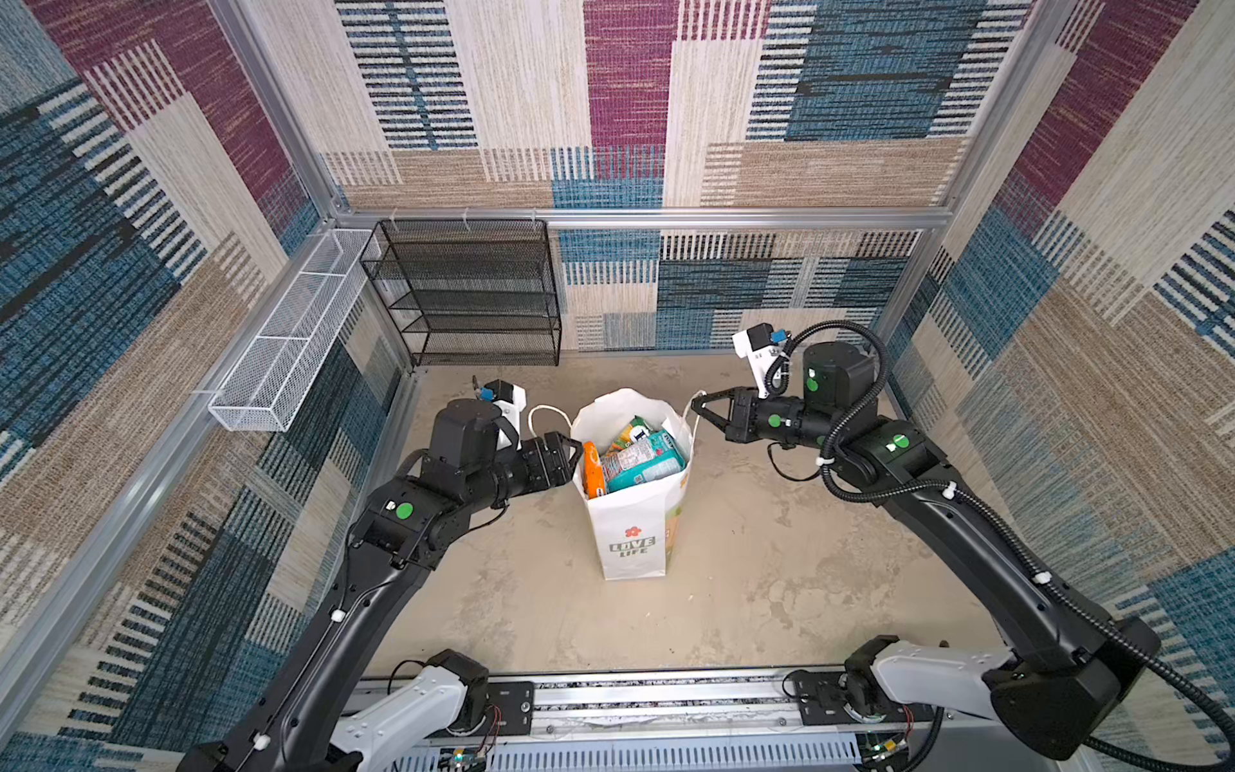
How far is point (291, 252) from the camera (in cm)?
84.9
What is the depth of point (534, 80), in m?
0.791
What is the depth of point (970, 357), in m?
0.946
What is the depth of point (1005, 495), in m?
0.863
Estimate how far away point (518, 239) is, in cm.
102.2
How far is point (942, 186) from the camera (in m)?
0.962
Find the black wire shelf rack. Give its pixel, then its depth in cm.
(459, 292), 112.4 cm
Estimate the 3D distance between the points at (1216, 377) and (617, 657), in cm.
84.6
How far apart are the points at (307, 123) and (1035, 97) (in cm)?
120.9
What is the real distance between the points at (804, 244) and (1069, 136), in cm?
43.7
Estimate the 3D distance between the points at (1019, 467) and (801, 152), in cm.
67.3
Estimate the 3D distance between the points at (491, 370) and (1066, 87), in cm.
117.4
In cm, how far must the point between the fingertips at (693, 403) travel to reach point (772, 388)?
12.0
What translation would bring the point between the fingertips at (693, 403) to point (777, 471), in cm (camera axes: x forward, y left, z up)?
-6.6, -9.6, -8.6
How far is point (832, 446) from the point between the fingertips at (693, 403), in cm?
21.2
